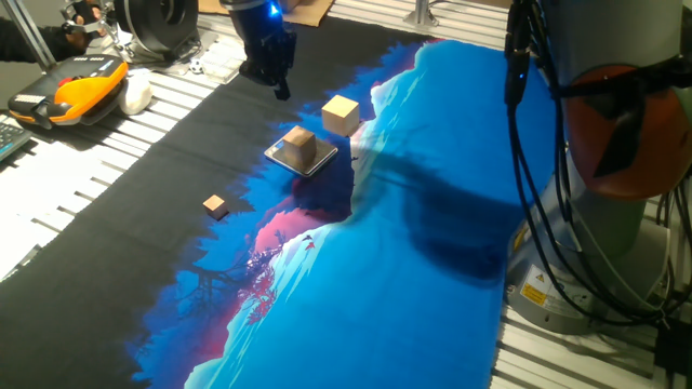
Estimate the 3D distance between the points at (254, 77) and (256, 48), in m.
0.043
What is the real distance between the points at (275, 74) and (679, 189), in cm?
56.8
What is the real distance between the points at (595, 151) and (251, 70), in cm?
48.4
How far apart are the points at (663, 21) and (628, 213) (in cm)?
19.3
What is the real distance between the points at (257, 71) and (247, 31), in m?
0.060
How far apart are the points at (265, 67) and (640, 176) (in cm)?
54.8
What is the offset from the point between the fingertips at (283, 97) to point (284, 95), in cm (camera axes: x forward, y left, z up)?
-1.6, -0.4, 0.0
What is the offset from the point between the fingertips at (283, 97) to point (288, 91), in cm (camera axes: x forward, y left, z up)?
-1.1, -0.9, 0.9
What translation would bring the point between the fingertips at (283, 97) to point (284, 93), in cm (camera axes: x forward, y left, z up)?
-1.7, -0.4, 0.4
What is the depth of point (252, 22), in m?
0.714
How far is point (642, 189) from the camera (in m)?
0.496
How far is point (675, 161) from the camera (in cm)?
47.9
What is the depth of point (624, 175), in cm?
49.6
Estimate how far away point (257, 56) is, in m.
0.753
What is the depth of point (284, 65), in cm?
81.0
